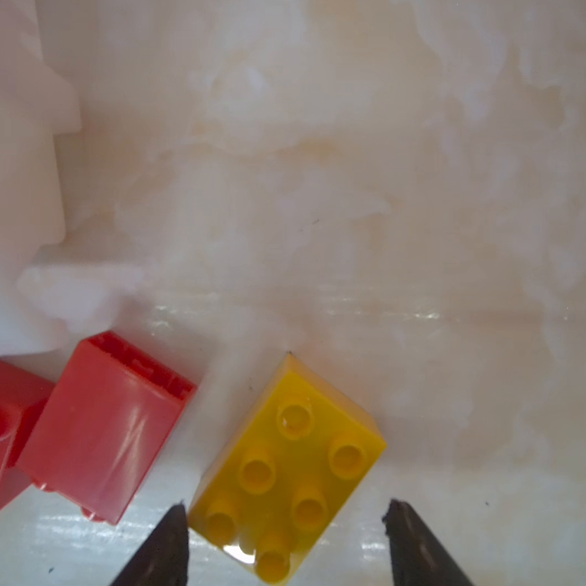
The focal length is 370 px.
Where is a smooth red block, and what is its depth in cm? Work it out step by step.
Pixel: (102, 432)
Edges: (50, 395), (155, 457)
Apparent span = sqrt((155 - 50)**2 + (457 - 395)**2) = 122 px
Actual span ~ 3.1 cm
Depth = focal length * actual span / apparent span = 370 * 3.1 / 122 = 9.4 cm
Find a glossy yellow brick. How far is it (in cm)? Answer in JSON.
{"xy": [289, 467], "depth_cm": 9.6}
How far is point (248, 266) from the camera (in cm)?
10.9
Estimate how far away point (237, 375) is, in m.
0.11
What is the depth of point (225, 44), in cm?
10.2
